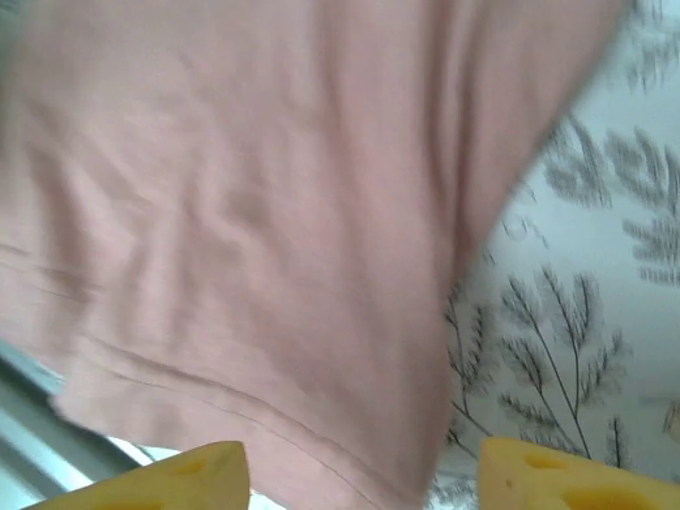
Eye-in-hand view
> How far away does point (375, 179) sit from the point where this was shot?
Approximately 160 mm.
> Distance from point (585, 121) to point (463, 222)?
Roughly 46 mm in a straight line.
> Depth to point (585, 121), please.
147 mm or so.
